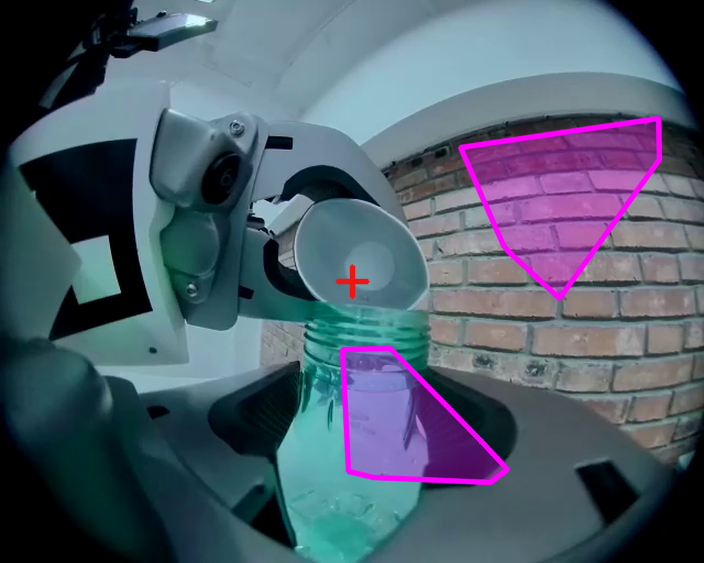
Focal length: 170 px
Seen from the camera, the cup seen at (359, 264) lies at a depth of 0.11 m.
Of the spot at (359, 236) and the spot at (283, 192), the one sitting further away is the spot at (359, 236).
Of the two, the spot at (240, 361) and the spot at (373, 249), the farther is the spot at (240, 361).
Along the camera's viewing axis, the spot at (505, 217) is 0.24 m out.
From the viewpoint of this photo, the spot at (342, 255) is 0.11 m away.
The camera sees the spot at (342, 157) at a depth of 0.09 m.
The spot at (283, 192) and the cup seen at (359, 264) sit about 0.06 m from each other.
